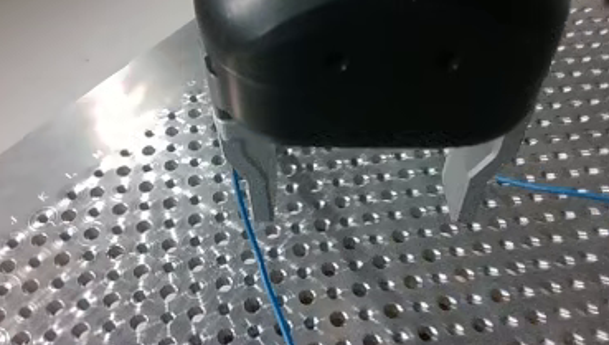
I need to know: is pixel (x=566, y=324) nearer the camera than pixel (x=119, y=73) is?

yes

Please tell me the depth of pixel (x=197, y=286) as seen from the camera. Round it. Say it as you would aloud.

eleven inches

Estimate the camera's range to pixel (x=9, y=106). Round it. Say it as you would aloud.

fourteen inches

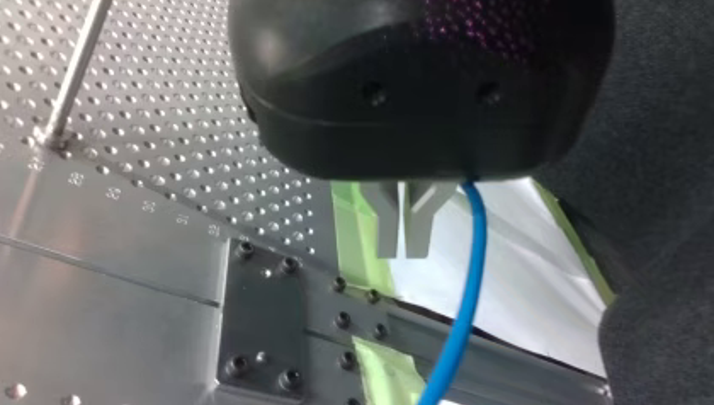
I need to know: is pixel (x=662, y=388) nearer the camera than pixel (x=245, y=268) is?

no

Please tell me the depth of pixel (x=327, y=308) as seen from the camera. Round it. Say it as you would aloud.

thirteen inches

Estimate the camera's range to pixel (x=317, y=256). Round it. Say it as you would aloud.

fourteen inches

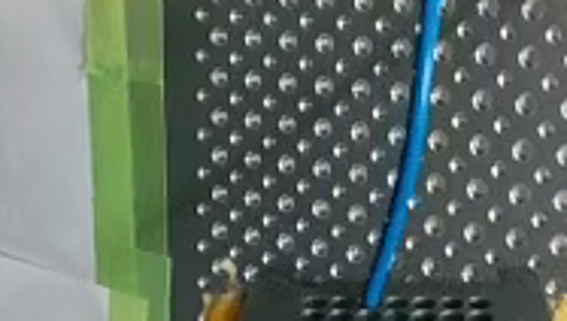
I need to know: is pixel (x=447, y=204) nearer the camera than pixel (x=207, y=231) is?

yes

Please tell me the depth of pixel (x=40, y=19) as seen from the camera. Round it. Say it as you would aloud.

twenty-one inches

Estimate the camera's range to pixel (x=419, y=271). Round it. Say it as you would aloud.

seventeen inches

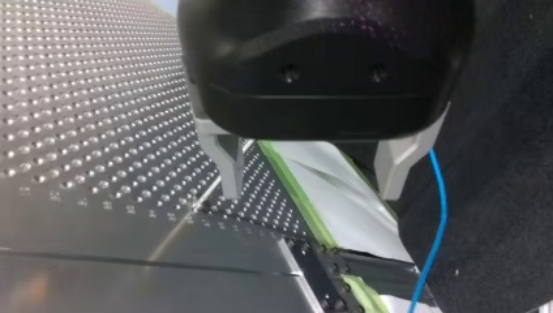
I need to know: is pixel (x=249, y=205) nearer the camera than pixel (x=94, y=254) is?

no

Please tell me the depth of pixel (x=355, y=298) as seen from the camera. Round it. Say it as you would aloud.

nineteen inches

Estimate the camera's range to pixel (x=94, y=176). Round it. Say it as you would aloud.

thirteen inches

